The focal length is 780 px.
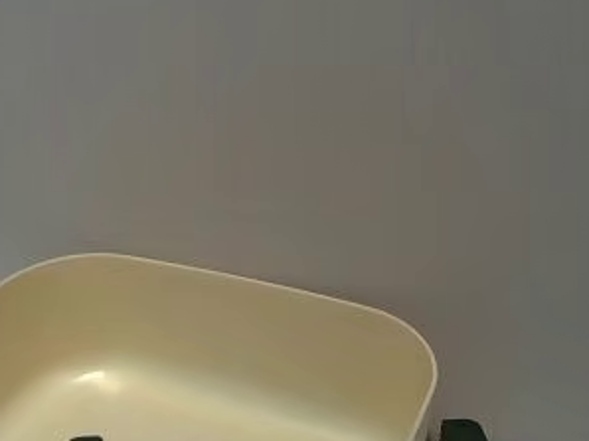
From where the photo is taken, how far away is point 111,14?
1.194 ft

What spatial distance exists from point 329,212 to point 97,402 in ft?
0.600

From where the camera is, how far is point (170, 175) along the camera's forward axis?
1.304 ft

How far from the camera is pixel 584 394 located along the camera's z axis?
0.362m

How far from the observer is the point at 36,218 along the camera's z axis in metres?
0.453

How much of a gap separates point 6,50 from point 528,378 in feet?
1.006

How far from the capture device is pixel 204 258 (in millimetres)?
418

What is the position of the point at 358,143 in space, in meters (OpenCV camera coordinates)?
(0.028, -0.033, 0.347)

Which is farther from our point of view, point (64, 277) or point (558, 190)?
point (64, 277)

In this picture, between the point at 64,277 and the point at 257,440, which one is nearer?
the point at 257,440

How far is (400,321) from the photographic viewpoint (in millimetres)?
370

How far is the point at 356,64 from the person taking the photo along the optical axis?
1.080 feet

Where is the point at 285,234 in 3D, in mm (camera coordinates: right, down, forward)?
(-5, 7, 388)

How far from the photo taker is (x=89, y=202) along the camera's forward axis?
0.430 m

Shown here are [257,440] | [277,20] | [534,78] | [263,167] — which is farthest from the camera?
[257,440]

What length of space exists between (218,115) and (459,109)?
0.368 ft

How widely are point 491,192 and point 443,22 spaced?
7.3 centimetres

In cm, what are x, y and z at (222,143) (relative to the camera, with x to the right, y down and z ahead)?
(-3.5, -3.6, 37.6)

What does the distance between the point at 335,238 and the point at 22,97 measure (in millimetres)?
182

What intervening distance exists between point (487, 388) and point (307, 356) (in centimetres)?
9.2

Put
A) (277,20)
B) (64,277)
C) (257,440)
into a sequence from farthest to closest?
(64,277) → (257,440) → (277,20)

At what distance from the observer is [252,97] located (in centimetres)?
35.7

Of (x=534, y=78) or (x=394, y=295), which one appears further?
(x=394, y=295)
